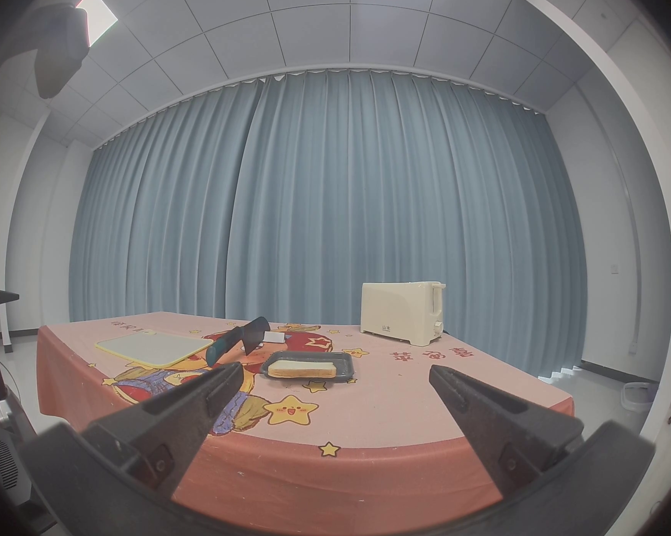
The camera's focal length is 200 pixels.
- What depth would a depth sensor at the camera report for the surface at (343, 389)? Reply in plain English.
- The photo places the surface at (343, 389) at a depth of 26 cm.
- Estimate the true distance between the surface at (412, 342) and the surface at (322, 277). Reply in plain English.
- The estimated distance from the surface at (322, 277) to the surface at (412, 342) is 81 cm.
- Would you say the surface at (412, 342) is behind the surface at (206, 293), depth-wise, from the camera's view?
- No.
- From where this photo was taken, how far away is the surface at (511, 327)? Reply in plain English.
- From where the picture was taken, the surface at (511, 327) is about 115 cm away.
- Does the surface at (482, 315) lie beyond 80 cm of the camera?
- Yes.
